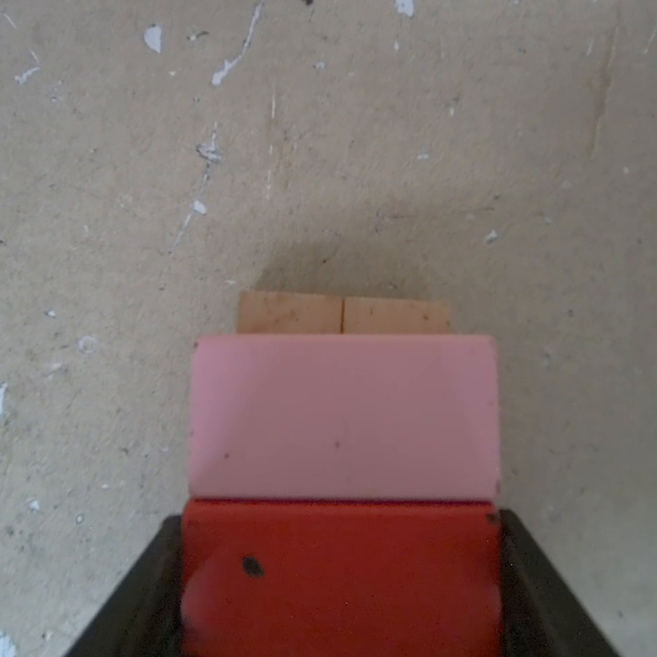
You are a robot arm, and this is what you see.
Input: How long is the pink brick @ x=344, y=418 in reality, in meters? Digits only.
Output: 0.060
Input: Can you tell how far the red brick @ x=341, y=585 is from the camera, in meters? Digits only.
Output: 0.085
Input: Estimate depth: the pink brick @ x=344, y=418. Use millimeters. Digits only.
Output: 89
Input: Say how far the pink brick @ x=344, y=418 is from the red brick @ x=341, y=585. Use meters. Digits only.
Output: 0.028
